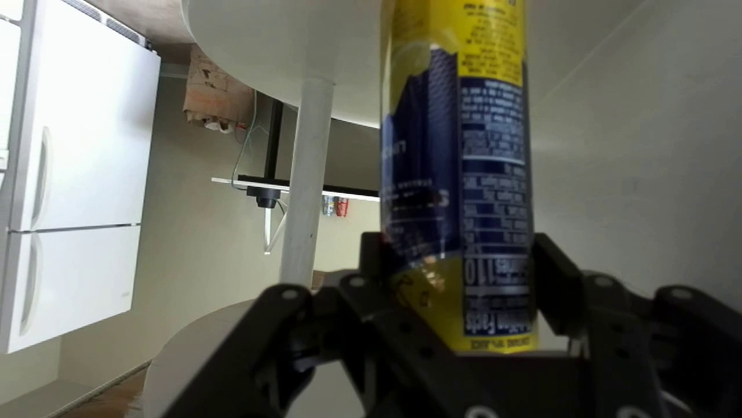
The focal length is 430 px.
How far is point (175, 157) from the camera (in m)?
2.550
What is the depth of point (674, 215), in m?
0.166
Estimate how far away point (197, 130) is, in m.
2.527
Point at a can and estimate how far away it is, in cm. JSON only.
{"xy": [457, 206], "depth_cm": 13.4}
